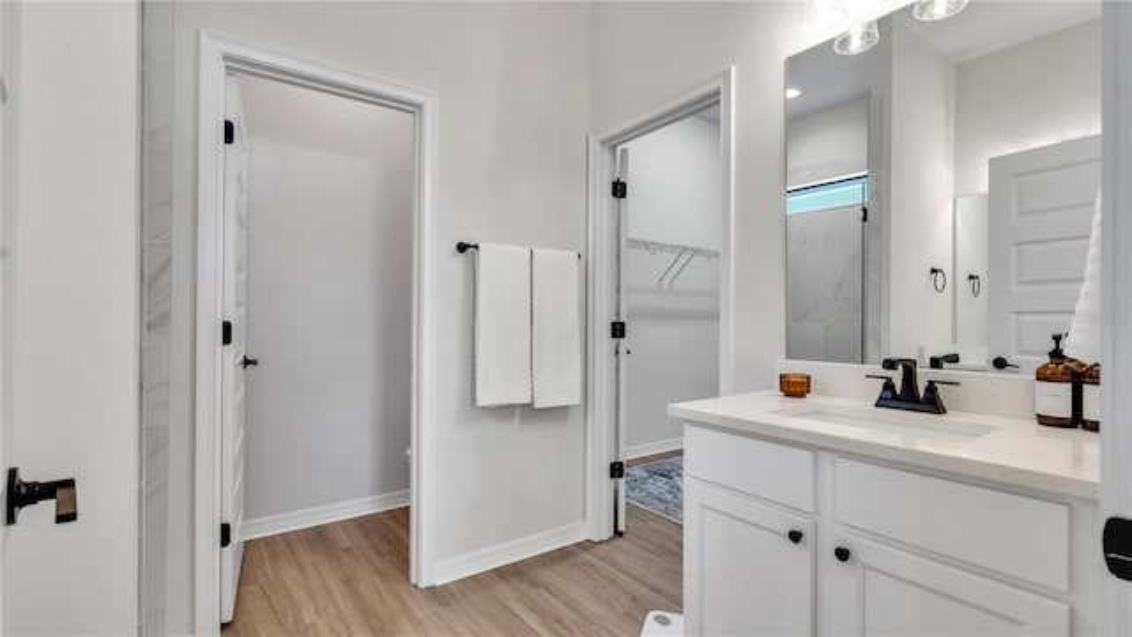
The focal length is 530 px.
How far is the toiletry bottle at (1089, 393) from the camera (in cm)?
117.6
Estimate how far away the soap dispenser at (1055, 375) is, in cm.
122.1
